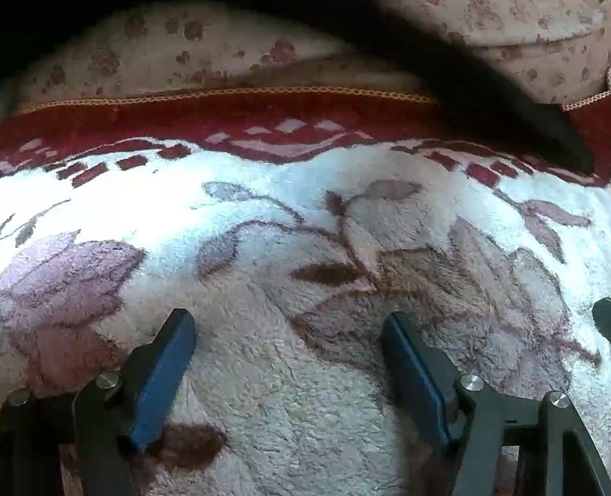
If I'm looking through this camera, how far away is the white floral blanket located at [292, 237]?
Roughly 6 inches
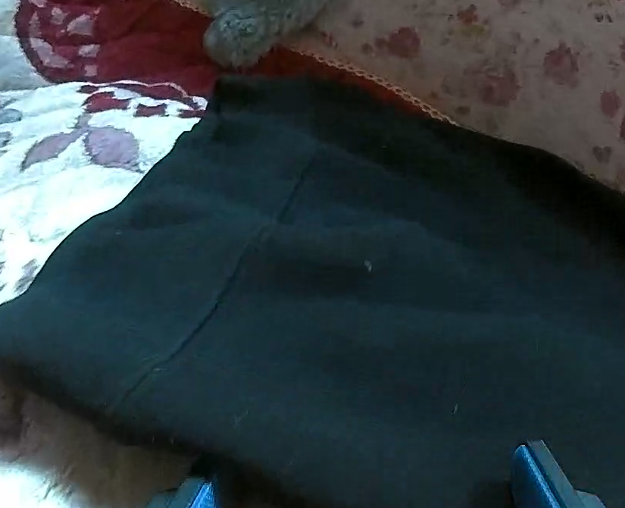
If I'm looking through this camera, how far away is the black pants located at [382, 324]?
Roughly 5 inches
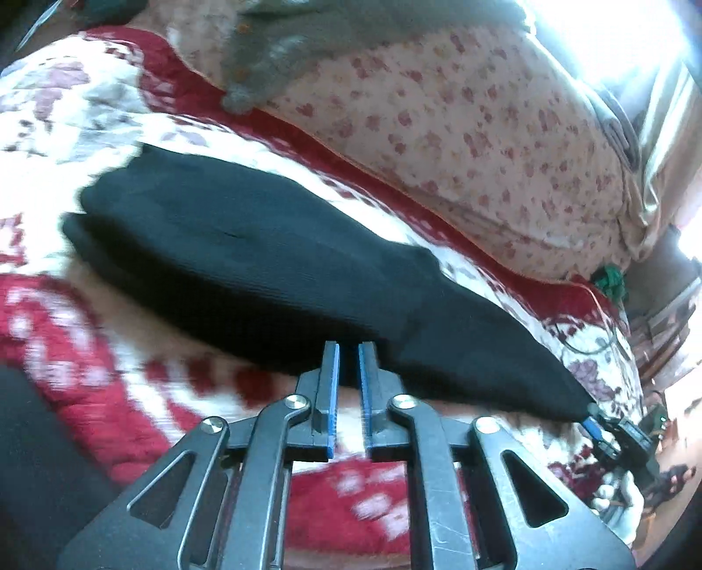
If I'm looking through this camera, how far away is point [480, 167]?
Roughly 18 inches
